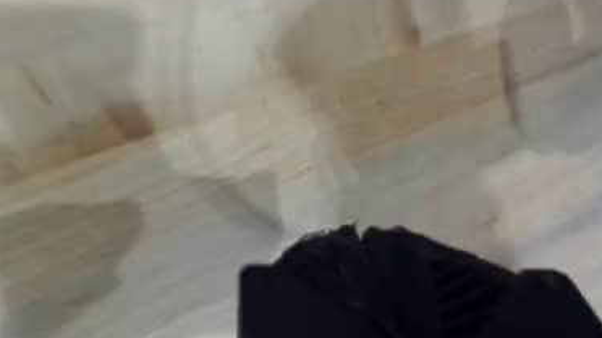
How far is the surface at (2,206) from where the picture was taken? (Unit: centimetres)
24.0
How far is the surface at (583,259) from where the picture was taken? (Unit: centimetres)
44.7
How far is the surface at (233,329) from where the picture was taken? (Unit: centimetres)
30.5
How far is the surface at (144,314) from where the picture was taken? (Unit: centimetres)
27.9
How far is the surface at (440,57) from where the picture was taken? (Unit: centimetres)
35.8
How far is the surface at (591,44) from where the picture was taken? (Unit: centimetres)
42.6
